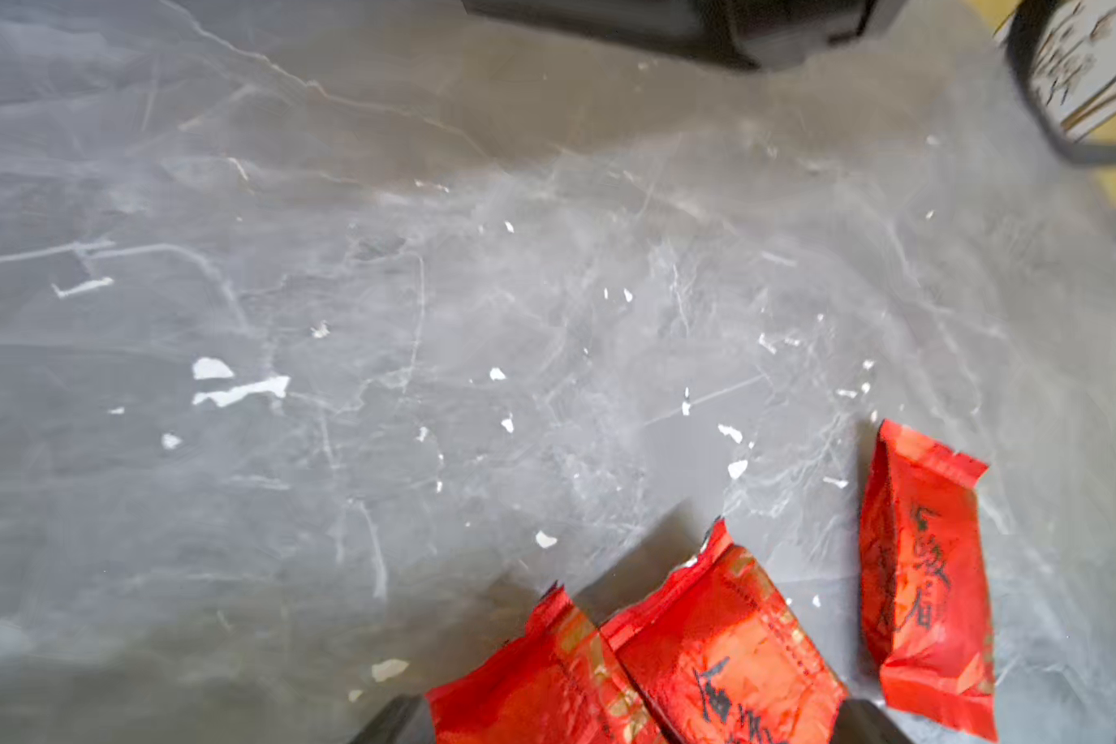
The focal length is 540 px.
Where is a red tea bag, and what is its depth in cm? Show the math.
Position in the image: (924, 569)
Opposite edges: (861, 584), (986, 579)
Size in the image = sqrt((986 - 861)^2 + (584 - 579)^2) = 125 px
Real size ≈ 4.9 cm
Depth = focal length * real size / size in the image = 540 * 4.9 / 125 = 21.2 cm
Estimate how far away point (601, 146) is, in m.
0.247
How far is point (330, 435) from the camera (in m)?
0.164
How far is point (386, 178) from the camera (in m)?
0.201
